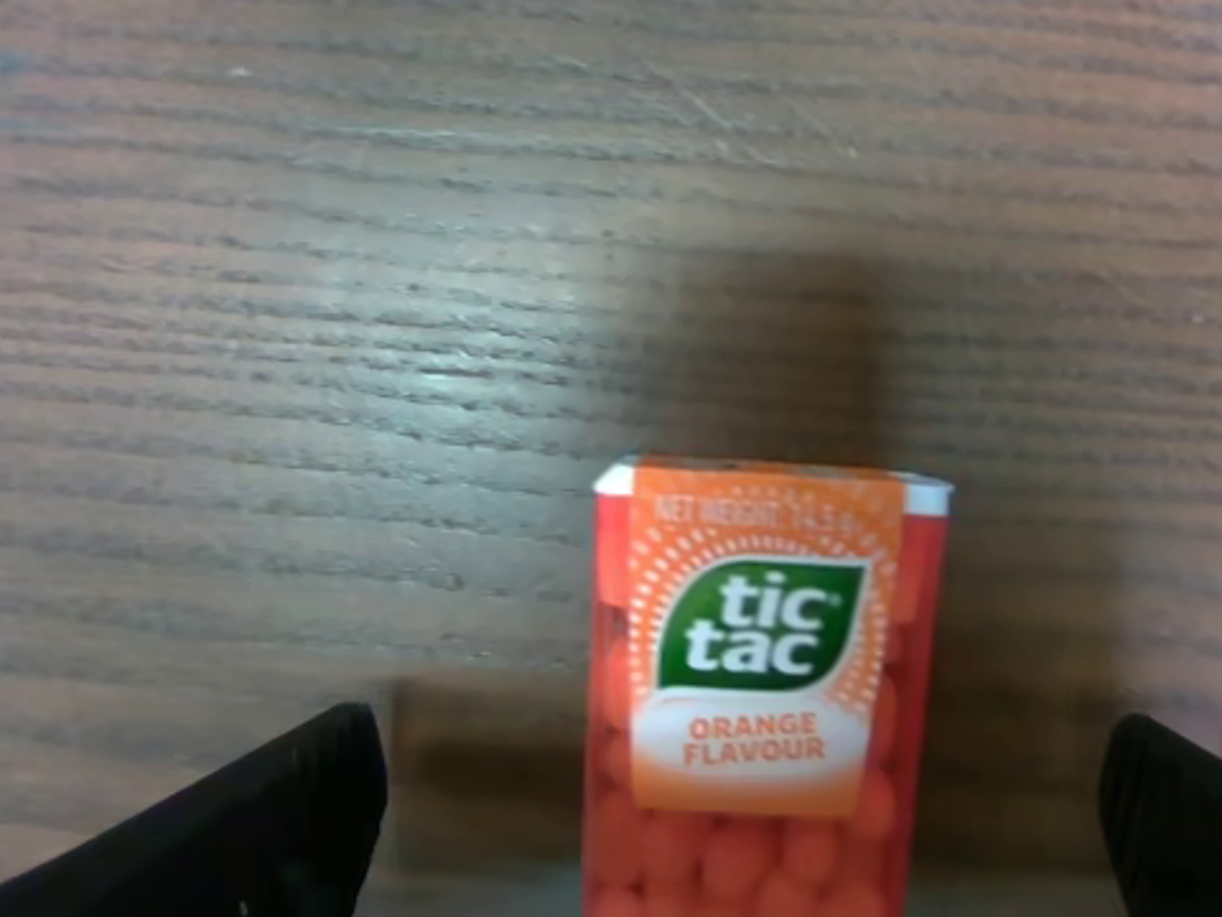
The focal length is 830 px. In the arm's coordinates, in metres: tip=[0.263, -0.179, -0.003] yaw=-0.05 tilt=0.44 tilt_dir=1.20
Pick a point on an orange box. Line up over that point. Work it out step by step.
Orange box: at (757, 689)
Going straight down, the gripper lands at: (728, 766)
Error right in the picture ≈ 0.001 m
Error up in the picture ≈ 0.016 m
Picture right, in the arm's axes = (cos(yaw), sin(yaw)) = (cos(-0.05), sin(-0.05)) = (0.999, -0.050)
Picture up, in the arm's axes = (-sin(yaw), cos(yaw)) = (0.050, 0.999)
Move = error right × picture right + error up × picture up = 0.001 × (0.999, -0.050) + 0.016 × (0.050, 0.999) = (0.002, 0.016) m
Goal = tip + move = (0.263, -0.179) + (0.002, 0.016) = (0.265, -0.163) m
Distance to move = √(0.002² + 0.016²) = 0.016 m
Already lined up (within 0.02 m)? 0.016 < 0.02, so yes
